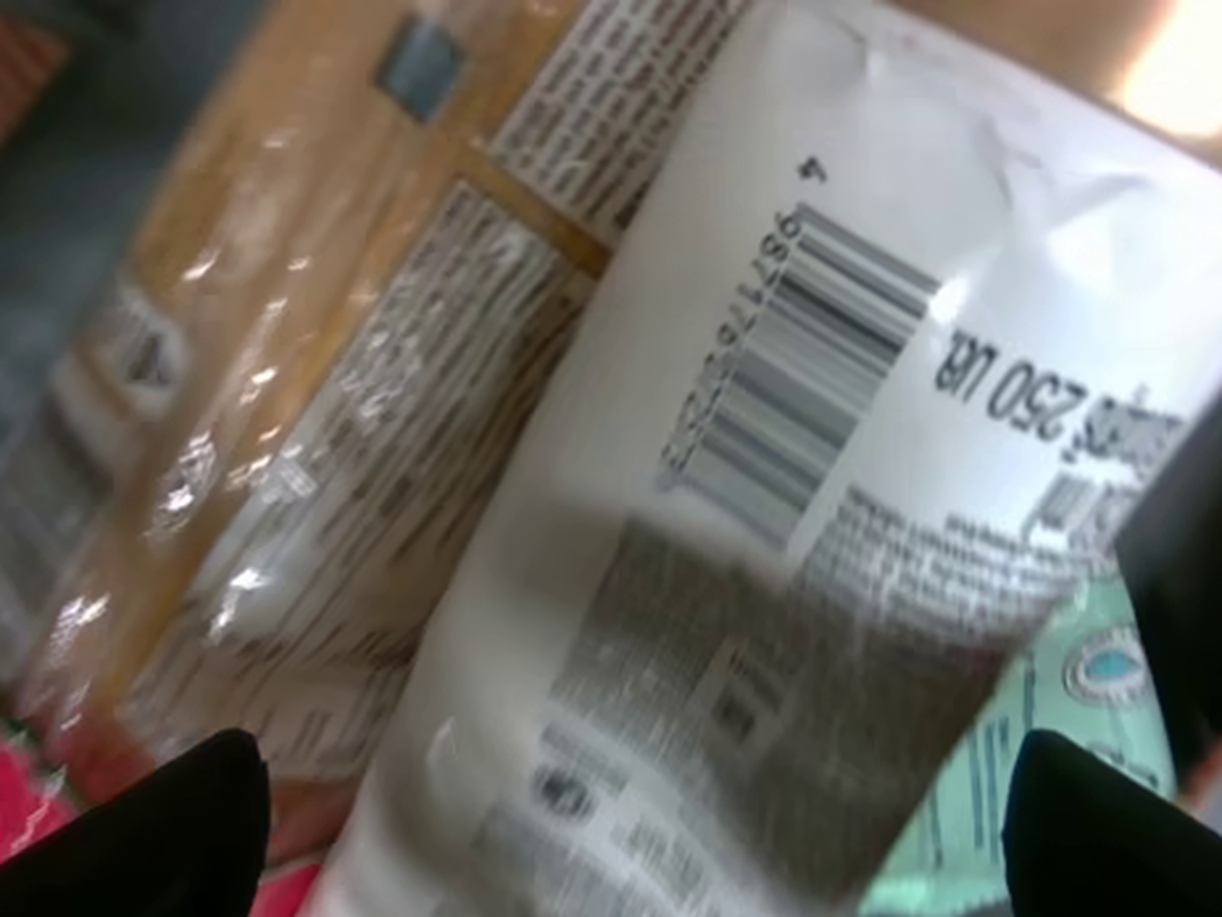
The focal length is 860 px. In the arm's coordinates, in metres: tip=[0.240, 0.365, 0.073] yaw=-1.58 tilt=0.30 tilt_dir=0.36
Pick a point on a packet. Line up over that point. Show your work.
Packet: at (944, 291)
Going straight down, the gripper lands at: (615, 780)
Offset right in the image ≈ 0.027 m
Offset up in the image ≈ 0.052 m
Image right, in the arm's axes = (cos(yaw), sin(yaw)) = (cos(-1.58), sin(-1.58)) = (-0.009, -1.000)
Image up, in the arm's axes = (-sin(yaw), cos(yaw)) = (1.000, -0.009)
Move = offset right × image right + offset up × image up = 0.027 × (-0.009, -1.000) + 0.052 × (1.000, -0.009) = (0.052, -0.027) m
New position = tip + move = (0.240, 0.365) + (0.052, -0.027) = (0.292, 0.338) m
Length of the move = √(0.052² + (-0.027)²) = 0.059 m
Already lined up (within 0.02 m)? 0.059 ≥ 0.02, so no
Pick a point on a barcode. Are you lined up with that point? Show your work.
Barcode: at (844, 312)
Going straight down, the gripper lands at: (615, 780)
Offset right in the image ≈ 0.020 m
Offset up in the image ≈ 0.051 m
Image right, in the arm's axes = (cos(yaw), sin(yaw)) = (cos(-1.58), sin(-1.58)) = (-0.009, -1.000)
Image up, in the arm's axes = (-sin(yaw), cos(yaw)) = (1.000, -0.009)
Move = offset right × image right + offset up × image up = 0.020 × (-0.009, -1.000) + 0.051 × (1.000, -0.009) = (0.051, -0.020) m
New position = tip + move = (0.240, 0.365) + (0.051, -0.020) = (0.291, 0.345) m
Length of the move = √(0.051² + (-0.020)²) = 0.055 m
Lined up (within 0.02 m)? 0.055 ≥ 0.02, so no
